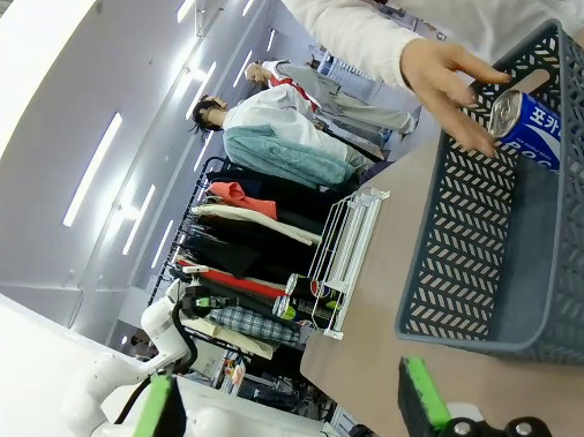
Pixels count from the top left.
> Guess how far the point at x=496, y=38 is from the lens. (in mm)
Its depth is about 588 millimeters.
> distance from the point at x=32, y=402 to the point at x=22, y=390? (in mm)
Roughly 57 millimeters.
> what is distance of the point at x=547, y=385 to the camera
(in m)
About 0.390 meters.
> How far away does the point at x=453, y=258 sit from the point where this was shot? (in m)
The point at x=453, y=258 sits about 0.484 meters away.
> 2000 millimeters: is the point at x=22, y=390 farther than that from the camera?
No.
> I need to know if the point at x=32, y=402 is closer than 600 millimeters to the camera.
No.
